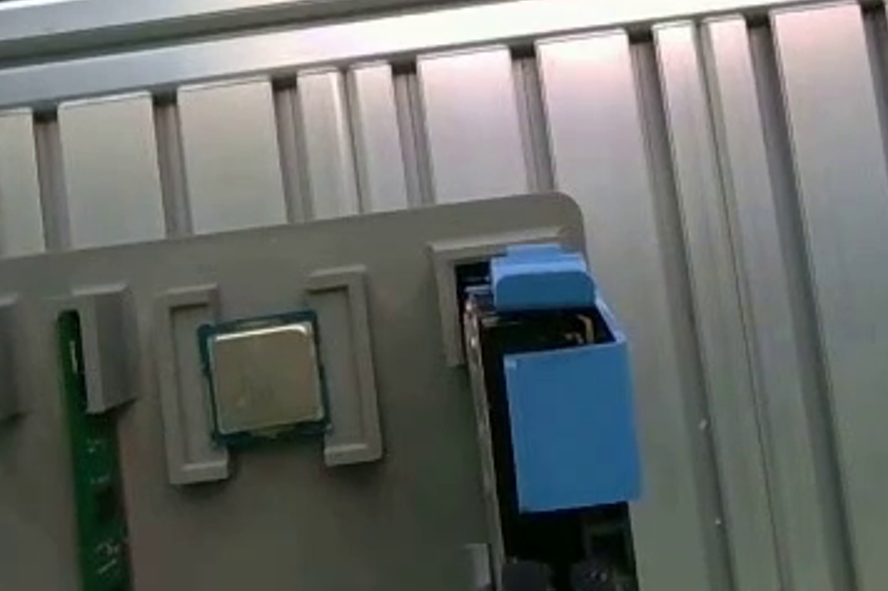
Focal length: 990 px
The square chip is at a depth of 29.7 cm.
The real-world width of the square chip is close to 3.5 cm.
